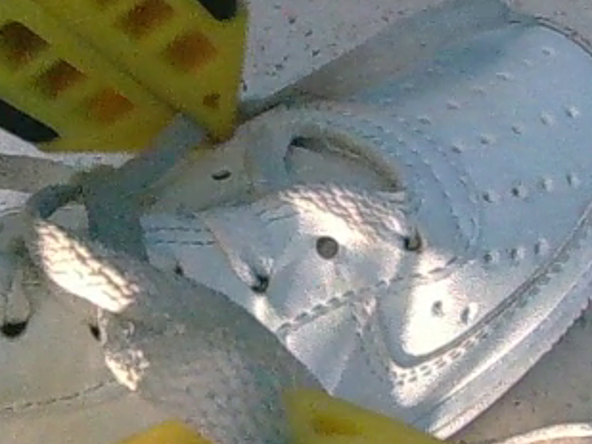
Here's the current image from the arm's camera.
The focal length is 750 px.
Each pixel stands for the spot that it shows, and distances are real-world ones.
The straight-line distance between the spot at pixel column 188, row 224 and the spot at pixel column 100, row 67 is 35 millimetres.
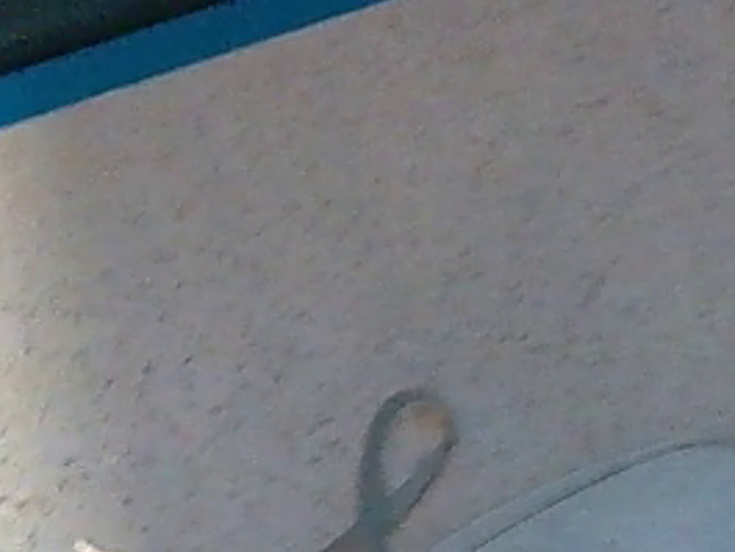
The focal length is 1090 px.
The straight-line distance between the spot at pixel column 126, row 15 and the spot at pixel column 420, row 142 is 204 millimetres.
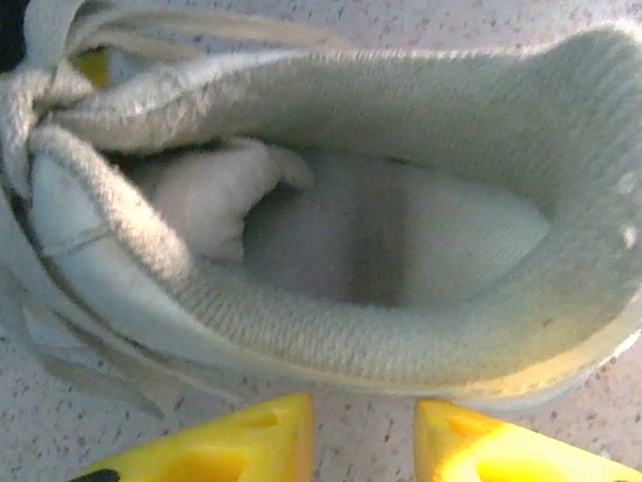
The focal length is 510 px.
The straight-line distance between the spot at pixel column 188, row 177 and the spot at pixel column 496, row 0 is 161 millimetres.
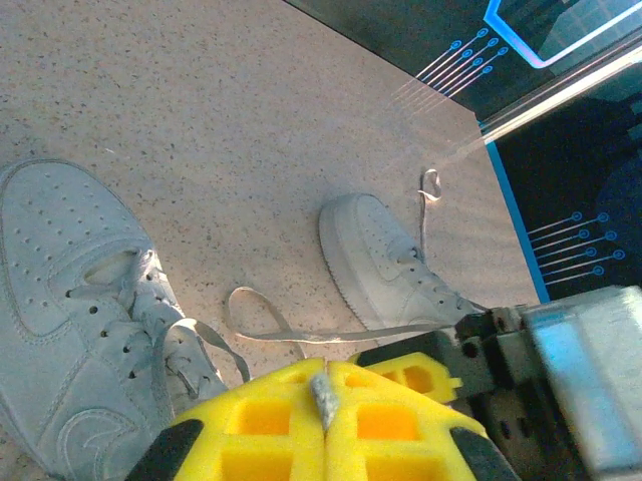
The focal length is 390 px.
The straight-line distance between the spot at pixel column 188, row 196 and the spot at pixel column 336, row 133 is 231 millimetres.
